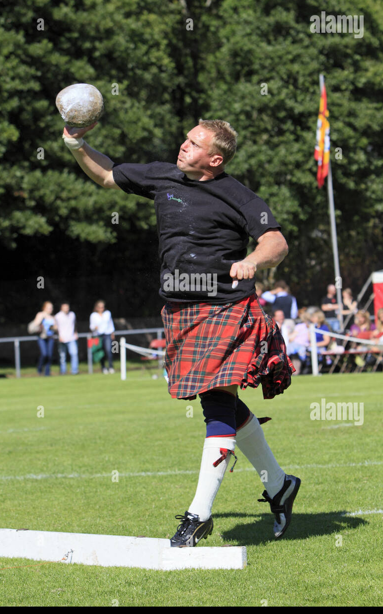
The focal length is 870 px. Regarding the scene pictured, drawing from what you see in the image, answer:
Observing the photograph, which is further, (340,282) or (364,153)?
(364,153)

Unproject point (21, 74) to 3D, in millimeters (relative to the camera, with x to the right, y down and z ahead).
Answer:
(-4274, -5861, 21911)

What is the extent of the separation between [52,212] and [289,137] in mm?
8548

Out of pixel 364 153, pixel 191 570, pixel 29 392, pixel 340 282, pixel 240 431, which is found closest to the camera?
pixel 191 570

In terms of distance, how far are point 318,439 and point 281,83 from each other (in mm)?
21885

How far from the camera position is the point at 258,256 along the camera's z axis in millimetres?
3731

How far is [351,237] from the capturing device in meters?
33.3

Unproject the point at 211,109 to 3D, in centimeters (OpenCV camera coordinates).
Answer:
(66, -662, 2915)

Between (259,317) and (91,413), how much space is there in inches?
288

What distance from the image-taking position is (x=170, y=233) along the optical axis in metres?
4.01

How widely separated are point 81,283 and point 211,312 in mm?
23301

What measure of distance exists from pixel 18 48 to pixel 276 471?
20.0 meters

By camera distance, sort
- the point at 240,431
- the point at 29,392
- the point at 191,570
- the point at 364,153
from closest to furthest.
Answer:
the point at 191,570 → the point at 240,431 → the point at 29,392 → the point at 364,153

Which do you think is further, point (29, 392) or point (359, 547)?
point (29, 392)

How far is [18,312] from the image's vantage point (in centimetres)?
2659

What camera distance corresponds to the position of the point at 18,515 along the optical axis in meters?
4.87

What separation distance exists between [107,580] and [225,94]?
2691 centimetres

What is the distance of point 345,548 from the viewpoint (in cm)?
382

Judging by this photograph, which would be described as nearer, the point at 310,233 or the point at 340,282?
the point at 340,282

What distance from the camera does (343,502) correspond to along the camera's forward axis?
16.0ft

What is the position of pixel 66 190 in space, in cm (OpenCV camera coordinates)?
(-330, -309, 2302)

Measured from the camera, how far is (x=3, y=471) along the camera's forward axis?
657cm

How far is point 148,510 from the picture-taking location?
193 inches
